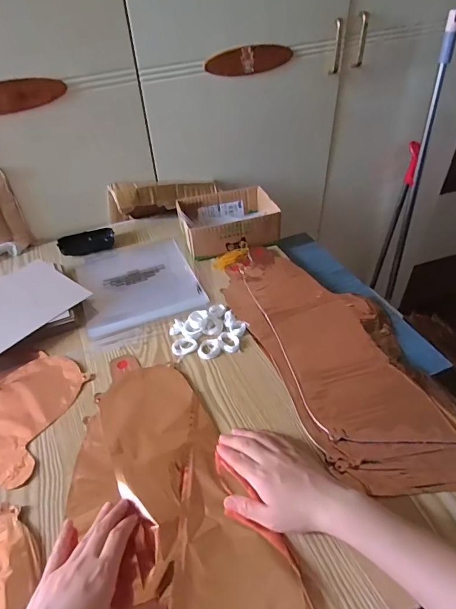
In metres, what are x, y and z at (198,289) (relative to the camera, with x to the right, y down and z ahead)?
(-0.053, -0.028, 0.681)

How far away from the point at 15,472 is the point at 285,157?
0.856 meters

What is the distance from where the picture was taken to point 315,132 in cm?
95.3

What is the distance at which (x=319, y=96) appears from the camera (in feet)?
2.907

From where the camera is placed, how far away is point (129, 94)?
748 millimetres

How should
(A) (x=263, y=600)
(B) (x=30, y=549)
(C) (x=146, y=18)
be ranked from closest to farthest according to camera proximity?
(A) (x=263, y=600) → (B) (x=30, y=549) → (C) (x=146, y=18)

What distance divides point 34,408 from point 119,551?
0.239 meters

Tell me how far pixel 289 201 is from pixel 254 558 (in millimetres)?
861

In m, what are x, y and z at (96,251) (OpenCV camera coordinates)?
(-0.276, -0.111, 0.793)

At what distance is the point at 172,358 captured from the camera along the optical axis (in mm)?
567

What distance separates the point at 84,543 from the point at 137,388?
196 millimetres

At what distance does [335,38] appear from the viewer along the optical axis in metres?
0.809

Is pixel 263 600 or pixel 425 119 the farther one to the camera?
pixel 425 119

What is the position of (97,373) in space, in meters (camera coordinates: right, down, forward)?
(-0.190, 0.101, 0.554)

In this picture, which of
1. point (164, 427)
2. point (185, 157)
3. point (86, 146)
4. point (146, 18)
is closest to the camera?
point (164, 427)

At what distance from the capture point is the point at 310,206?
1.090 meters

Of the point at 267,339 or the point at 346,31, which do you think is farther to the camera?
the point at 346,31

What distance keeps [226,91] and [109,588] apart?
33.89 inches

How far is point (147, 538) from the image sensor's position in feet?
1.281

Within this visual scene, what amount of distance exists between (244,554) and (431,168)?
1.442 m

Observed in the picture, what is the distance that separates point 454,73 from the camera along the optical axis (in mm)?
1153

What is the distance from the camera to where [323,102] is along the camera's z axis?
0.905 metres
